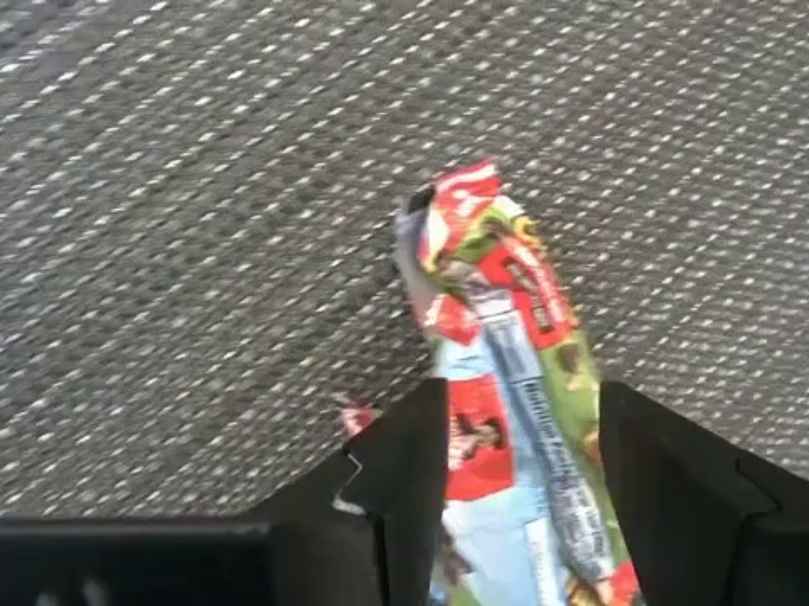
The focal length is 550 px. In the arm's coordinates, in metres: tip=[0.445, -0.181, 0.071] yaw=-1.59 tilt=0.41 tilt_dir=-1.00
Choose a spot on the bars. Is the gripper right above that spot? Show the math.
Bars: at (504, 339)
Where the gripper would land: (484, 376)
Error right in the image: about 0.009 m
Error up in the image: about 0.007 m
Image right, in the arm's axes = (cos(yaw), sin(yaw)) = (cos(-1.59), sin(-1.59)) = (-0.019, -1.000)
Image up, in the arm's axes = (-sin(yaw), cos(yaw)) = (1.000, -0.019)
Move = error right * image right + error up * image up = 0.009 * (-0.019, -1.000) + 0.007 * (1.000, -0.019) = (0.007, -0.009) m
Target = tip + move = (0.445, -0.181) + (0.007, -0.009) = (0.452, -0.190) m
Length of the move = sqrt(0.007^2 + (-0.009)^2) = 0.011 m
Lined up (within 0.02 m)? 0.011 < 0.02, so yes
